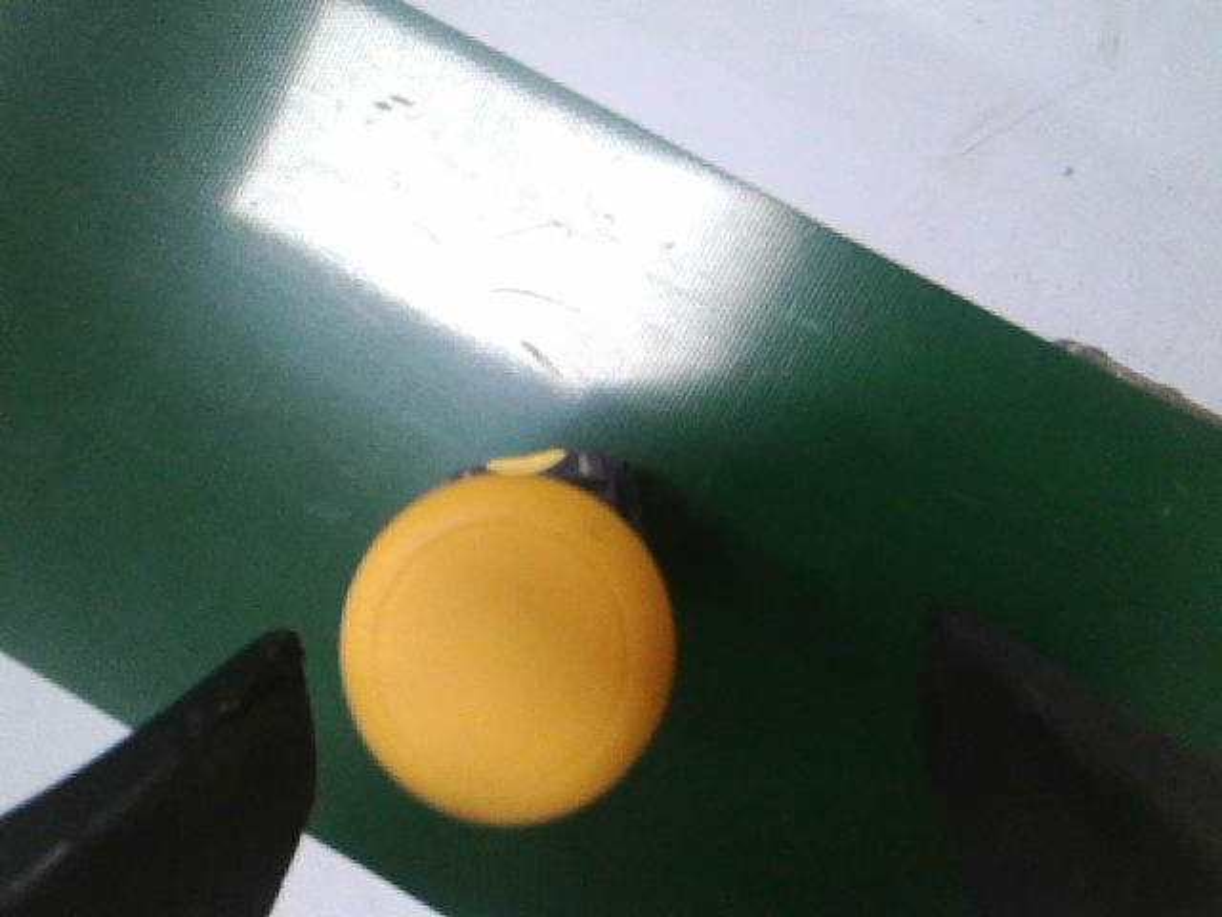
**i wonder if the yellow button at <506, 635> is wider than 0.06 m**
No.

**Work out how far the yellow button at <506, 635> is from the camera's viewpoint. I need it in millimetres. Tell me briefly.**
In camera coordinates, the yellow button at <506, 635> has a depth of 95 mm.

